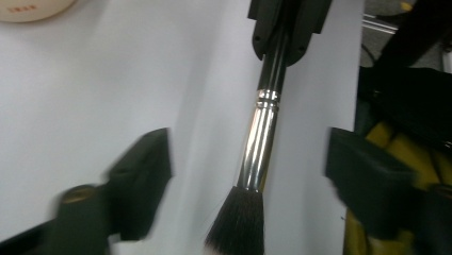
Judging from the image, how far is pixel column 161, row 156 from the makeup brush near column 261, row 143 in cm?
The real-world distance between pixel column 161, row 156 and the makeup brush near column 261, row 143 is approximately 3.8 centimeters.
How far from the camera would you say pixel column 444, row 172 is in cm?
The camera's distance to pixel column 444, row 172 comes out to 21.4 centimeters.
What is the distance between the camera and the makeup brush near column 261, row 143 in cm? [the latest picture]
In camera coordinates, the makeup brush near column 261, row 143 has a depth of 8.8 centimeters.
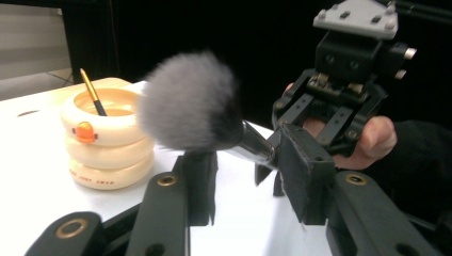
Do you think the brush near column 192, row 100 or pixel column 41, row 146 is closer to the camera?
The nearer to the camera, of the brush near column 192, row 100 and pixel column 41, row 146, is the brush near column 192, row 100.
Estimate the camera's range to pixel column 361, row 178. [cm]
The camera is separated from pixel column 361, row 178 by 7.1 centimeters.
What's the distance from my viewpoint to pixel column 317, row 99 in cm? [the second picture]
From where the picture was taken, pixel column 317, row 99 is about 20.1 centimeters away.
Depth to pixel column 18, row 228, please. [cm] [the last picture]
Pixel column 18, row 228 is at a depth of 21.8 centimeters.
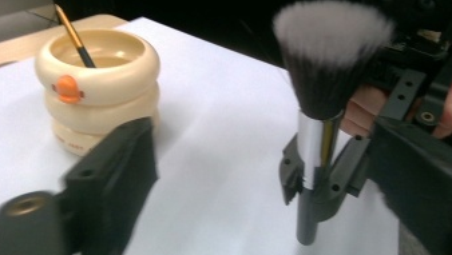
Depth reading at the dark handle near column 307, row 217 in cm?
From where the picture was taken, the dark handle near column 307, row 217 is about 13.2 centimeters away.
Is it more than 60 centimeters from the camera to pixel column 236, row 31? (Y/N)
Y.
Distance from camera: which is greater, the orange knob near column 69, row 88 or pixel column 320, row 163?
Seen from the camera, of the orange knob near column 69, row 88 and pixel column 320, row 163 the further one is the orange knob near column 69, row 88.
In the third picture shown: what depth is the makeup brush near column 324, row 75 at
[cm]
The image puts the makeup brush near column 324, row 75 at a depth of 7.1 centimeters.
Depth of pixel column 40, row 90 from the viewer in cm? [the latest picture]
From the lens, pixel column 40, row 90 is about 35.4 centimeters away.
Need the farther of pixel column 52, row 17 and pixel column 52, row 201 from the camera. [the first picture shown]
Of pixel column 52, row 17 and pixel column 52, row 201, the camera is farther from pixel column 52, row 17.
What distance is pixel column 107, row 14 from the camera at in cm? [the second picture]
The camera's distance to pixel column 107, row 14 comes out to 125.0 centimeters.
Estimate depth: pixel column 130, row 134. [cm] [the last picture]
The depth of pixel column 130, row 134 is 8.4 centimeters.
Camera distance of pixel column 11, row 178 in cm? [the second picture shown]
The depth of pixel column 11, row 178 is 26.3 centimeters.
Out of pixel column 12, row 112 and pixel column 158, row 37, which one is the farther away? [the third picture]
Comparing how far pixel column 12, row 112 and pixel column 158, row 37 are from the camera, the farther is pixel column 158, row 37.
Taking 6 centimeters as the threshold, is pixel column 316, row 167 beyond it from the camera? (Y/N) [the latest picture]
Y.
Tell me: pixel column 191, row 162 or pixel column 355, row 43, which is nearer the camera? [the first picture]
Of pixel column 191, row 162 and pixel column 355, row 43, the lower depth value goes to pixel column 191, row 162.
